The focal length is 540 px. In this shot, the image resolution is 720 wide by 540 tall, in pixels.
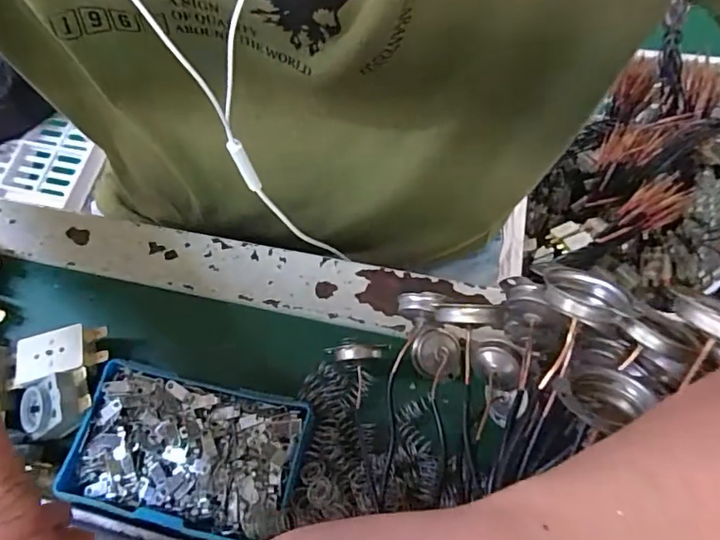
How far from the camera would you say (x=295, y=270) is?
0.323m

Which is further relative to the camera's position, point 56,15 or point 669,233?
point 669,233

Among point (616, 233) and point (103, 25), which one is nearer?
point (103, 25)

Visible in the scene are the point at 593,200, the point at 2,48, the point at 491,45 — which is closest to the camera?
the point at 491,45

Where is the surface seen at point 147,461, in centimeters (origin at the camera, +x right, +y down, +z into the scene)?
(-10.9, 9.7, 26.6)

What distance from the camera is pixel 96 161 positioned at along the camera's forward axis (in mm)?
602

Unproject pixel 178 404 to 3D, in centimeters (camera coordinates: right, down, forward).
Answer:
(-9.6, 7.0, 27.5)

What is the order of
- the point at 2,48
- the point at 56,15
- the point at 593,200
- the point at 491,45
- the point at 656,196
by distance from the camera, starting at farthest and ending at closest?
the point at 593,200 > the point at 656,196 > the point at 2,48 > the point at 56,15 > the point at 491,45

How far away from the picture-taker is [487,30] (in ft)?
0.694

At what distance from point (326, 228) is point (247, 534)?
19.1 cm

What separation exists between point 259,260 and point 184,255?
0.156ft

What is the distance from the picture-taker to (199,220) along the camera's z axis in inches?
14.46

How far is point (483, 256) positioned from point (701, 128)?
0.542 meters

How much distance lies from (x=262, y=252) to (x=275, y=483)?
135 mm

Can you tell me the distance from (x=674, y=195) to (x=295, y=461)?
70.3cm

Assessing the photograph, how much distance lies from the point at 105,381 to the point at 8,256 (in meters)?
0.123

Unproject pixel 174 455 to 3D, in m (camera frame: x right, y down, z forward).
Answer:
(-0.094, 0.094, 0.267)

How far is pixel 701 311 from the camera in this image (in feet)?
0.491

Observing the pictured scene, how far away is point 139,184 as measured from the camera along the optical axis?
39.9cm

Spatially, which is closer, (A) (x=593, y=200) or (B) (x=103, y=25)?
(B) (x=103, y=25)

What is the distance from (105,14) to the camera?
24.9cm

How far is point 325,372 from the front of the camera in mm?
296

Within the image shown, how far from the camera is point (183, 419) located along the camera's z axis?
0.273m
